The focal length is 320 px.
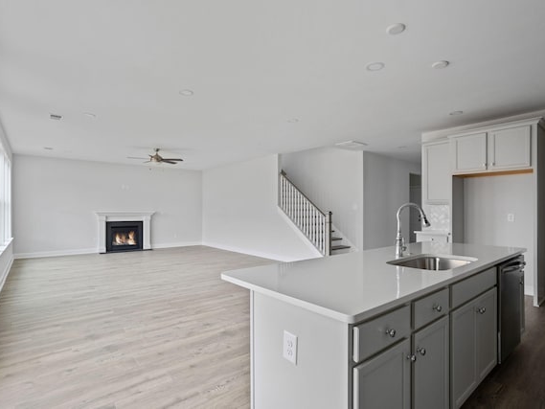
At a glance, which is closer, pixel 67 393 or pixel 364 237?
pixel 67 393

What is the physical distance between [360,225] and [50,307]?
569 cm

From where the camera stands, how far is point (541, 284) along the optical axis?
4.06m

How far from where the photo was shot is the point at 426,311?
157cm

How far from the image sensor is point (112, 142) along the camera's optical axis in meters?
6.36

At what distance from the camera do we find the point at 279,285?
5.16 feet

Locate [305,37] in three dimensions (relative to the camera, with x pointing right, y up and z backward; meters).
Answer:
(0.25, 1.26, -2.40)

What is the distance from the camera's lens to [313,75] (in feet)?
10.1

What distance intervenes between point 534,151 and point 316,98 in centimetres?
279

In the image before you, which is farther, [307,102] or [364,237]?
[364,237]

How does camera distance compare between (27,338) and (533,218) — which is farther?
(533,218)

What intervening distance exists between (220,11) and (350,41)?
39.3 inches

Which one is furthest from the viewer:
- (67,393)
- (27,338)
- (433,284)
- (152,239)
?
(152,239)

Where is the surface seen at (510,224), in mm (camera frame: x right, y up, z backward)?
(3463, -293, -4549)

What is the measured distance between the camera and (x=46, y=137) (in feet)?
19.7

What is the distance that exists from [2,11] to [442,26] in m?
2.99

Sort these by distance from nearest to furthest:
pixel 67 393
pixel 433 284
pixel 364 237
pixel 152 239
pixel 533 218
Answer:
pixel 433 284 < pixel 67 393 < pixel 533 218 < pixel 364 237 < pixel 152 239

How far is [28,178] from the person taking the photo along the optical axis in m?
8.04

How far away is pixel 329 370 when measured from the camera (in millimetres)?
1271

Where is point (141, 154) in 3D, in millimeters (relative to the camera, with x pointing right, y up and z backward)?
(-3212, 1220, -7832)

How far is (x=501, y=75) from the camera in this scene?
9.82 feet

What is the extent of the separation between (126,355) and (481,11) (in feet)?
12.1

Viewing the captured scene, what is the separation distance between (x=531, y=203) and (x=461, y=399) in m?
3.71
